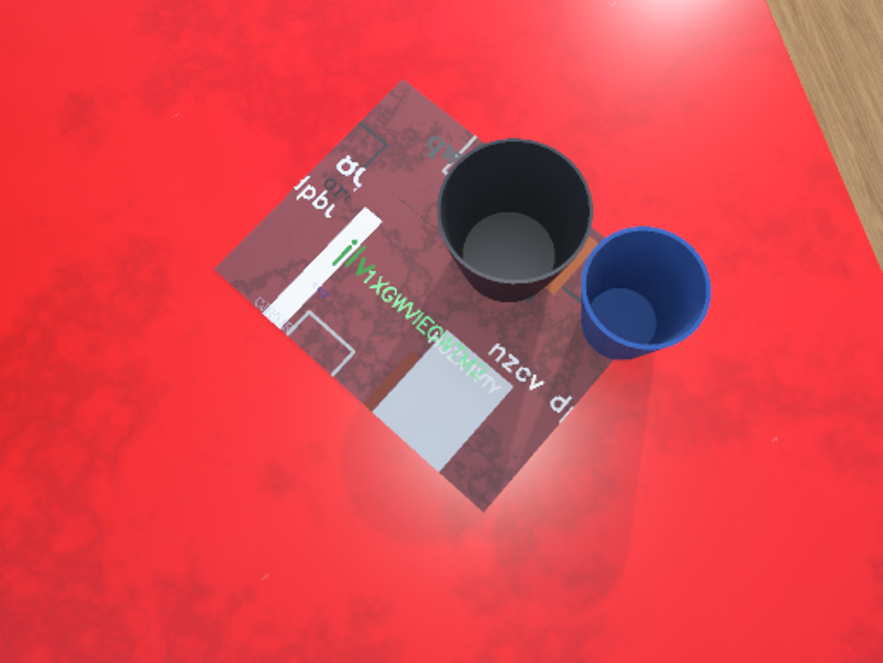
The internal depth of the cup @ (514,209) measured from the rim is 8.4 cm.
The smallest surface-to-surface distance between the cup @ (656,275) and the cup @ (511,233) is 0.6 cm.
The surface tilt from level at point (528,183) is 81 deg.
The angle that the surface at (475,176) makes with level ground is 81 deg.
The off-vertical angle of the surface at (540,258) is 90 deg.
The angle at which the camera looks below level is 76 deg.
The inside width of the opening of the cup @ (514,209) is 9.4 cm.
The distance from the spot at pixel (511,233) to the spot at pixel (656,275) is 11.1 cm.
